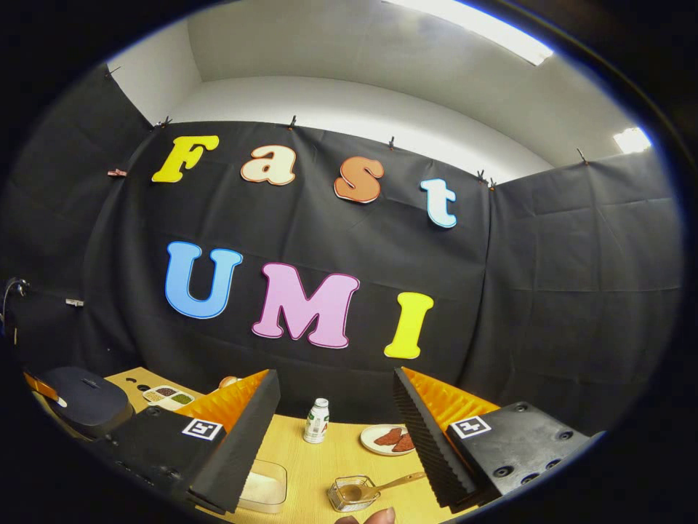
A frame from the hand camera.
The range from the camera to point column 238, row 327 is 29.7 in.
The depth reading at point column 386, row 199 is 38.1 in.
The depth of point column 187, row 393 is 22.3 in.
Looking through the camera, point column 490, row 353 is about 32.0 in away.
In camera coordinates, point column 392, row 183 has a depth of 39.1 in.
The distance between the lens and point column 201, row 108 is 40.6 in.
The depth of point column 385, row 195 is 38.2 in.
